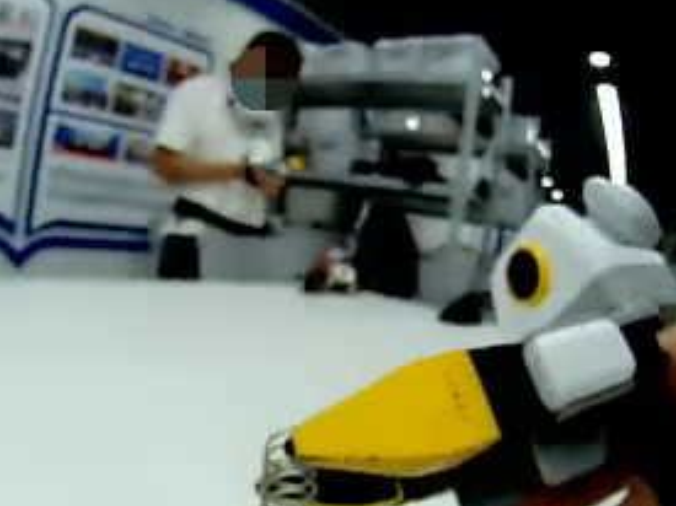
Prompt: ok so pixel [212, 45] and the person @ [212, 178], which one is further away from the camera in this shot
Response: pixel [212, 45]

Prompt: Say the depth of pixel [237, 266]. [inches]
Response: 67.4 inches

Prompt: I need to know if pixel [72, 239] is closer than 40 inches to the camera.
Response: no

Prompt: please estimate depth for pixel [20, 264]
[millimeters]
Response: 2064 millimeters

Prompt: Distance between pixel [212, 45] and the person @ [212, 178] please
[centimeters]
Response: 158.3 centimeters

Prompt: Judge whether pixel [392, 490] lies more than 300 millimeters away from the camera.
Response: no

